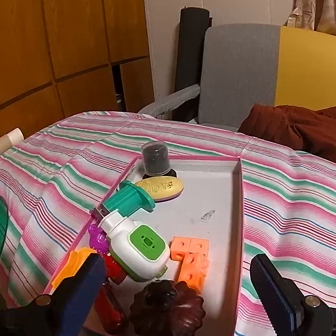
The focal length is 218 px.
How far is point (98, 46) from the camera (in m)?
0.909
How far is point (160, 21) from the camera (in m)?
1.095
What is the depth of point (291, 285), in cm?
7.7
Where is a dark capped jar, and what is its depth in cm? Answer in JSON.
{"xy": [155, 158], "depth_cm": 32.8}
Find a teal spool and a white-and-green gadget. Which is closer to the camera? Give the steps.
Teal spool: pixel (130, 199), depth ≈ 29.0 cm
White-and-green gadget: pixel (140, 249), depth ≈ 19.7 cm
Compare the depths: 19.7 < 29.0
Answer: white-and-green gadget
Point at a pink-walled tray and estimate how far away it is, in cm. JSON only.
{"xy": [239, 216], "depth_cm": 25.6}
